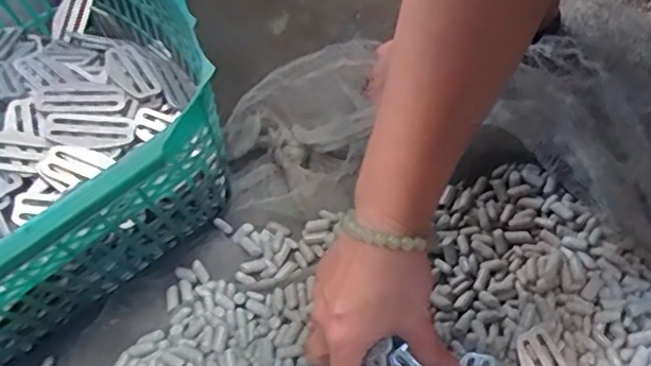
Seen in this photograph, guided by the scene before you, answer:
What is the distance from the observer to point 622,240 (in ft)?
1.45

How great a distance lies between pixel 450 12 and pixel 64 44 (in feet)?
1.29

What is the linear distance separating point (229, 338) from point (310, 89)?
0.21 m

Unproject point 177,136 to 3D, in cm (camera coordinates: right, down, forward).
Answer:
(-9.1, -2.9, 38.1)

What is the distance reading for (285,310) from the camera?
46.1 centimetres

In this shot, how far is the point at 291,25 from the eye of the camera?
25.02 inches

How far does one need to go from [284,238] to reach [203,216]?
6.8 centimetres

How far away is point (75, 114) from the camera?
1.473 ft

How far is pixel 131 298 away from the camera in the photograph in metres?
0.49

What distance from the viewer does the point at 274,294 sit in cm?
47.0

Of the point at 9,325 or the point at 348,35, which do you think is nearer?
the point at 9,325

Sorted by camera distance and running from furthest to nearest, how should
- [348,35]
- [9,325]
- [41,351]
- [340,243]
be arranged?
[348,35] > [41,351] > [9,325] > [340,243]

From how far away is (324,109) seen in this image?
52.6 centimetres

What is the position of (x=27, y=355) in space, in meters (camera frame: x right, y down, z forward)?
(-0.226, 0.132, 0.468)

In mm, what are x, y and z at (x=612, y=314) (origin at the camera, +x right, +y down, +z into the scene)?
(198, 91, 396)

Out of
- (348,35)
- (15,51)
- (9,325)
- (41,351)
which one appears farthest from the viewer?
(348,35)

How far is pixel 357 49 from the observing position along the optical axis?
0.51 m

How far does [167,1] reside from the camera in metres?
0.47

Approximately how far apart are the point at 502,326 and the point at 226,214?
24.5 cm

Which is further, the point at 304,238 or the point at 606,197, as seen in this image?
the point at 304,238

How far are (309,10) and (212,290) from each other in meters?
0.32

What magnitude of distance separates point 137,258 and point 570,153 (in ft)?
1.14
